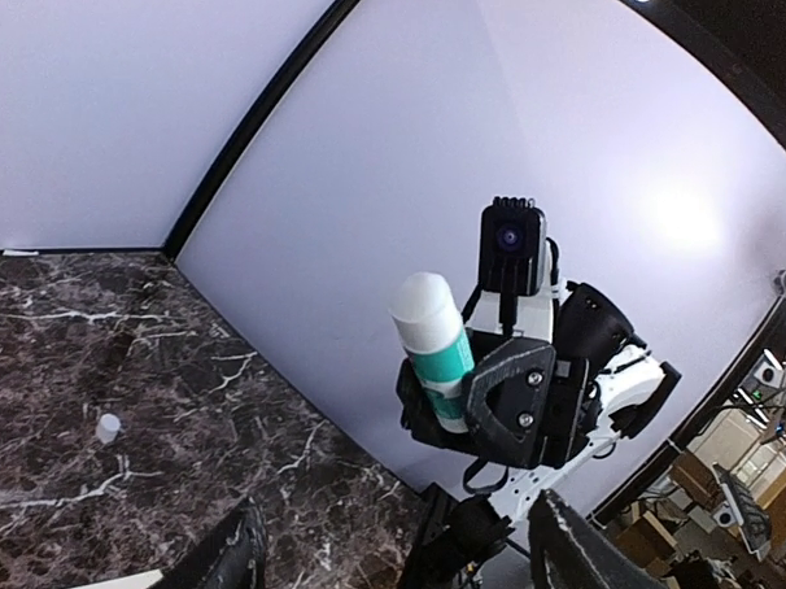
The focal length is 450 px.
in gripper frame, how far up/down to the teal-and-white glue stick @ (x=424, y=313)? It's 2.1 centimeters up in the gripper's frame.
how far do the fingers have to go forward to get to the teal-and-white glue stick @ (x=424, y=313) About 6.1 centimeters, forward only.
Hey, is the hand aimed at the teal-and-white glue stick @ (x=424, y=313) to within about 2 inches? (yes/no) Yes.
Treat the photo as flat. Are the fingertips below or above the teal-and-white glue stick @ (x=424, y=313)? The fingertips appear below the teal-and-white glue stick @ (x=424, y=313) in the photo.
